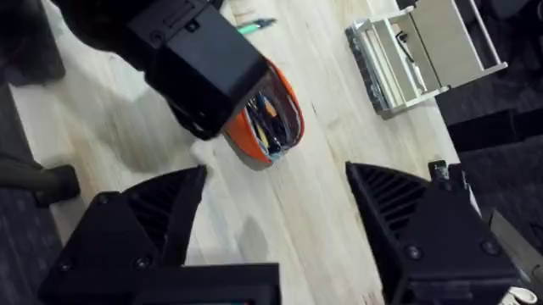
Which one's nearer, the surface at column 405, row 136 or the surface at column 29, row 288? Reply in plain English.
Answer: From the camera's viewpoint, the closer of the surface at column 405, row 136 and the surface at column 29, row 288 is the surface at column 405, row 136.
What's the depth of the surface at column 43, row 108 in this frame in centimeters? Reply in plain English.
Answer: The estimated depth of the surface at column 43, row 108 from the camera is 44.7 centimeters.
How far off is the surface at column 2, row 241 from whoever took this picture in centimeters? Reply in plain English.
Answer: The surface at column 2, row 241 has a depth from the camera of 94.8 centimeters.
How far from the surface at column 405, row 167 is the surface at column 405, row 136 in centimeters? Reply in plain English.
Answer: The surface at column 405, row 136 and the surface at column 405, row 167 sit about 6.8 centimeters from each other.
